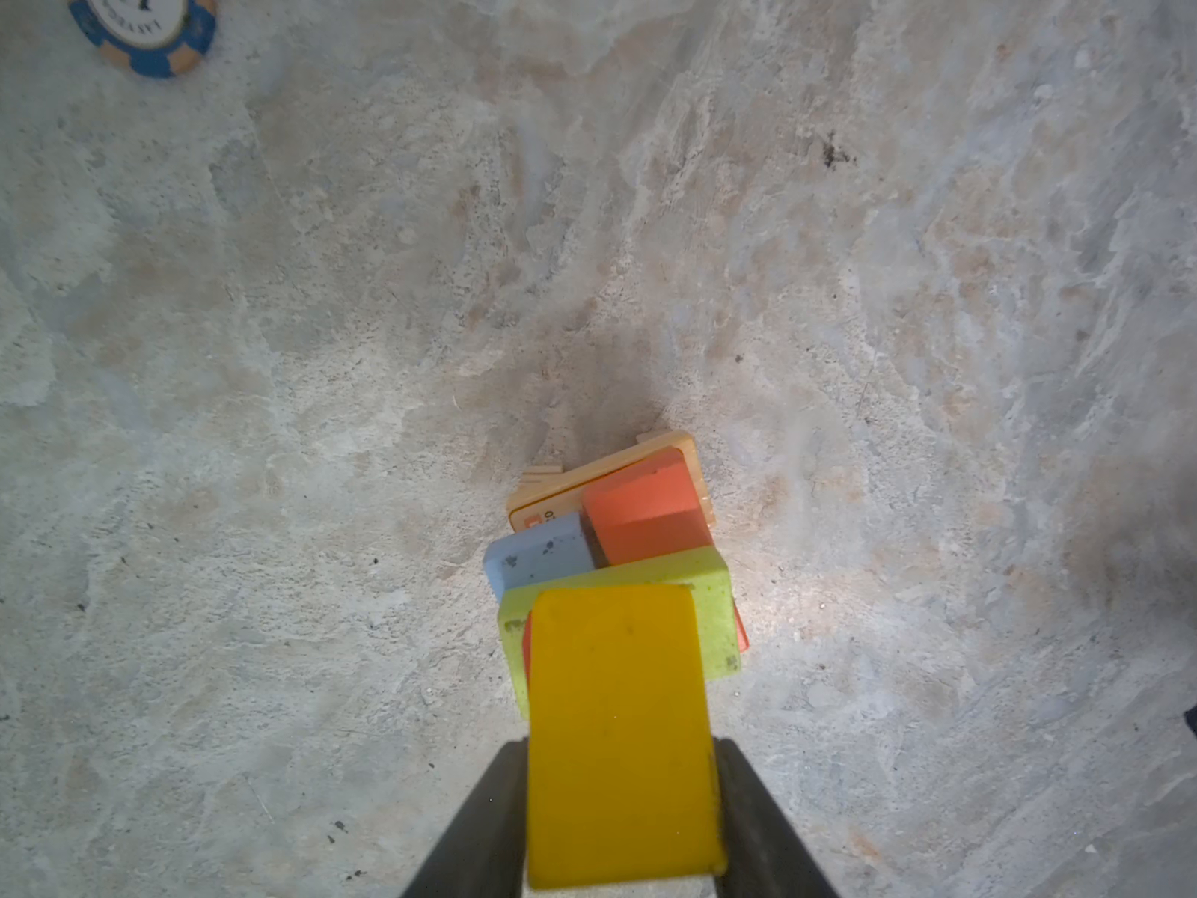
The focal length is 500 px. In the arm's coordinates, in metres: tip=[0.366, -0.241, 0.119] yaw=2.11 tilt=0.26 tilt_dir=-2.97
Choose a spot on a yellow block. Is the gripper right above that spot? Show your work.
Yellow block: pixel (622, 818)
Going straight down, the gripper lands at: (614, 770)
Error right in the image ≈ 0.000 m
Error up in the image ≈ 0.007 m (measured parallel to the ground, though from here the point appears below the landing spot)
Image right, in the arm's axes = (cos(yaw), sin(yaw)) = (cos(2.11), sin(2.11)) = (-0.513, 0.858)
Image up, in the arm's axes = (-sin(yaw), cos(yaw)) = (-0.858, -0.513)
Move = error right × image right + error up × image up = 0.000 × (-0.513, 0.858) + 0.007 × (-0.858, -0.513) = (-0.006, -0.004) m
Target = tip + move = (0.366, -0.241) + (-0.006, -0.004) = (0.360, -0.245) m
Length of the move = √((-0.006)² + (-0.004)²) = 0.007 m
Lined up (within 0.02 m)? 0.007 < 0.02, so yes
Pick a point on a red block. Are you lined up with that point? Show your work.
Red block: pixel (641, 503)
Going straight down, the gripper lands at: (614, 770)
Error right in the image ≈ 0.013 m
Error up in the image ≈ 0.034 m
Image right, in the arm's axes = (cos(yaw), sin(yaw)) = (cos(2.11), sin(2.11)) = (-0.513, 0.858)
Image up, in the arm's axes = (-sin(yaw), cos(yaw)) = (-0.858, -0.513)
Move = error right × image right + error up × image up = 0.013 × (-0.513, 0.858) + 0.034 × (-0.858, -0.513) = (-0.036, -0.006) m
Target = tip + move = (0.366, -0.241) + (-0.036, -0.006) = (0.330, -0.247) m
Length of the move = √((-0.036)² + (-0.006)²) = 0.036 m
Lined up (within 0.02 m)? 0.036 ≥ 0.02, so no
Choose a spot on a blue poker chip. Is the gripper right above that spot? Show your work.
Blue poker chip: pixel (152, 35)
Going straight down, the gripper lands at: (614, 770)
Error right in the image ≈ -0.124 m
Error up in the image ≈ 0.158 m
Image right, in the arm's axes = (cos(yaw), sin(yaw)) = (cos(2.11), sin(2.11)) = (-0.513, 0.858)
Image up, in the arm's axes = (-sin(yaw), cos(yaw)) = (-0.858, -0.513)
Move = error right × image right + error up × image up = -0.124 × (-0.513, 0.858) + 0.158 × (-0.858, -0.513) = (-0.072, -0.187) m
Target = tip + move = (0.366, -0.241) + (-0.072, -0.187) = (0.294, -0.428) m
Length of the move = √((-0.072)² + (-0.187)²) = 0.200 m
Lined up (within 0.02 m)? 0.200 ≥ 0.02, so no
